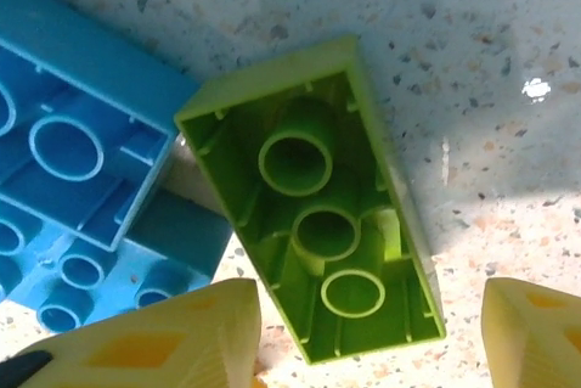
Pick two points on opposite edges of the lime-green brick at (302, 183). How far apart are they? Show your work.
Actual size: about 6.6 cm
Endpoints: (259, 65), (363, 352)
Size in the image = sqrt((363 - 259)^2 + (352 - 65)^2) = 305 px
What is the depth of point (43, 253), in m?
0.099
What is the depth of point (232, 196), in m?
0.089
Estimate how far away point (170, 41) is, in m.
0.097
